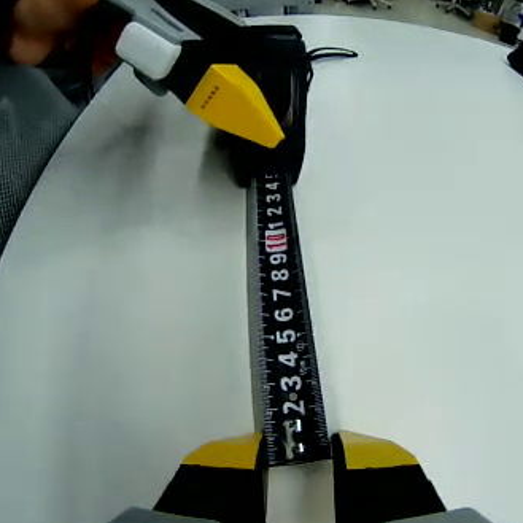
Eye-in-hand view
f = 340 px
Q: How far should the jaws open to grab the black tape measure in cm? Roughly is fine. Format: JSON
A: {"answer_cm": 2}
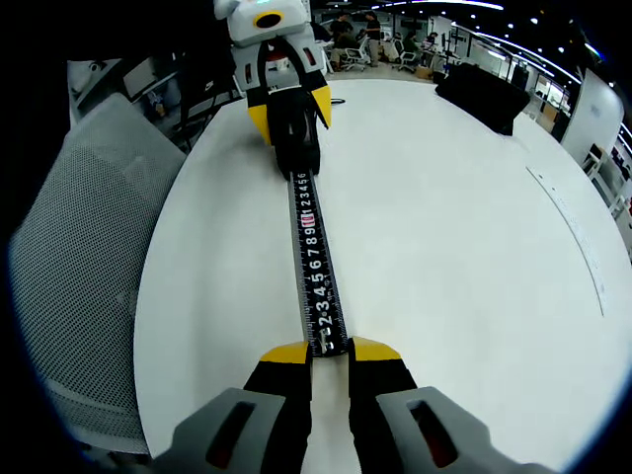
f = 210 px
Q: How far should the jaws open to grab the tape measure in cm? Roughly is fine. Format: JSON
A: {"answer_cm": 2}
